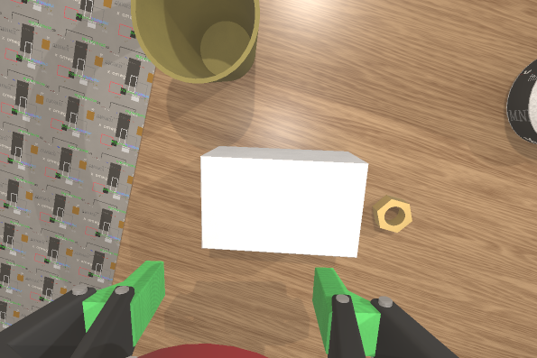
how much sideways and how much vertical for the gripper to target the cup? Left 4.9 cm, up 15.3 cm.
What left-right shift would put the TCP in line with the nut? Right 14.9 cm.
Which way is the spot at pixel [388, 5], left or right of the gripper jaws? Right.
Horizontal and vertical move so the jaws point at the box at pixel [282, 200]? Right 2.6 cm, up 0.7 cm.
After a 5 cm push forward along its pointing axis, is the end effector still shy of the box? Yes.
